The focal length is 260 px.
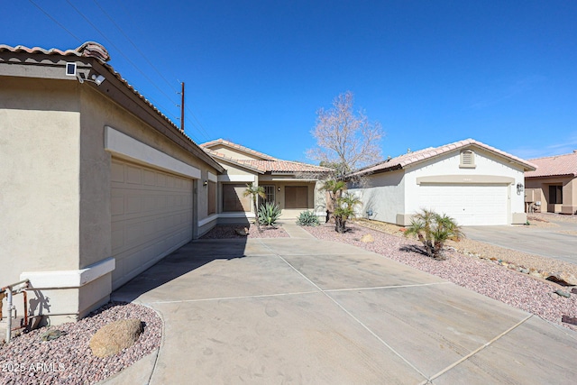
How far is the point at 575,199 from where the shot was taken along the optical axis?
68.5 ft

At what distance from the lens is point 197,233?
10805 millimetres

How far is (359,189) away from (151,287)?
17788 mm

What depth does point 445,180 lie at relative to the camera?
588 inches

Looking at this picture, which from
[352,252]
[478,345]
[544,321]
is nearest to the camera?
[478,345]

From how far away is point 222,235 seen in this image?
460 inches

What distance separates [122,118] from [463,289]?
7670 mm

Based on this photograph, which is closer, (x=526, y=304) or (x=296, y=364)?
(x=296, y=364)

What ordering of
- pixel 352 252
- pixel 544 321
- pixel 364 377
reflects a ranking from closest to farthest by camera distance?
1. pixel 364 377
2. pixel 544 321
3. pixel 352 252

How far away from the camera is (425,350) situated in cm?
323

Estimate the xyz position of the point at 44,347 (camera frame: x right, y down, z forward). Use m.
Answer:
(-2.86, 1.82, 3.00)

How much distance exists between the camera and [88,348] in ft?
9.86

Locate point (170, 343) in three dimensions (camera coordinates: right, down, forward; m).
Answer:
(-1.47, 1.89, 3.18)

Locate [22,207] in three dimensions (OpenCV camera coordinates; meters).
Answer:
(-3.65, 0.21, 3.49)

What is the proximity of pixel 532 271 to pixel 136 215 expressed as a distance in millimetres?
9947

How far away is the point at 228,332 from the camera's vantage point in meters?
3.49

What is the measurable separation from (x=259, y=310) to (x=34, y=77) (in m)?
4.64

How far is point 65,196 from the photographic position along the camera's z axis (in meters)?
3.57

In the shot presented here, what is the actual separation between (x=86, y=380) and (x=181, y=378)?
36.9 inches

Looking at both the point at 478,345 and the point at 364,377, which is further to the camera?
the point at 478,345

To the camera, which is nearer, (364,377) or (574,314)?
(364,377)

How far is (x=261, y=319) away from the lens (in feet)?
12.7

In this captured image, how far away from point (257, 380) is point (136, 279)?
4.08m
